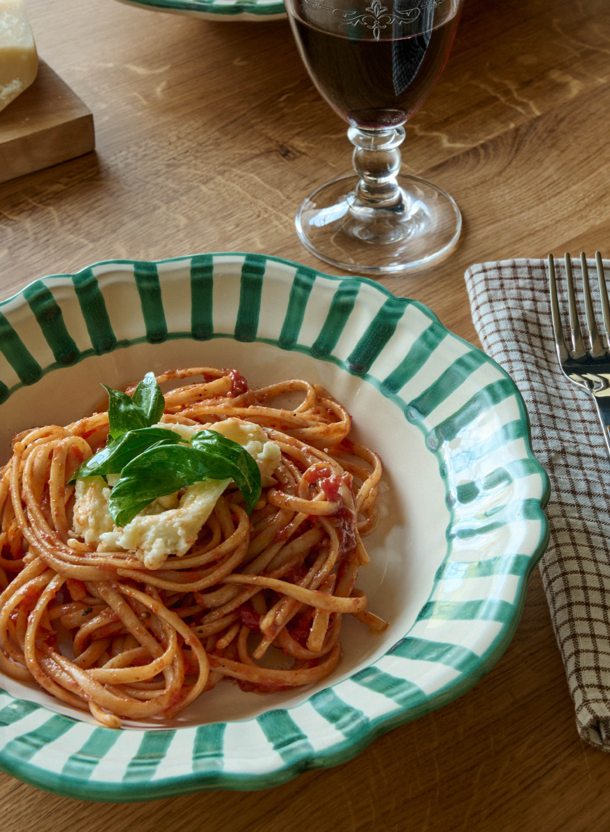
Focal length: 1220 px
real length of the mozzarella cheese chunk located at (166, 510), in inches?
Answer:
about 3.0 in
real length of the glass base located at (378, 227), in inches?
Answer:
about 3.3 in
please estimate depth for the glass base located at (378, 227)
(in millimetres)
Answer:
about 617 mm
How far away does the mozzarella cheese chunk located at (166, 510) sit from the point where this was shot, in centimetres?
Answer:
about 44.6 cm
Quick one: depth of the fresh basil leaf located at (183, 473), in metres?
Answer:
about 0.432 m
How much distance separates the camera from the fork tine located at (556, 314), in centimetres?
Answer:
about 54.0 cm
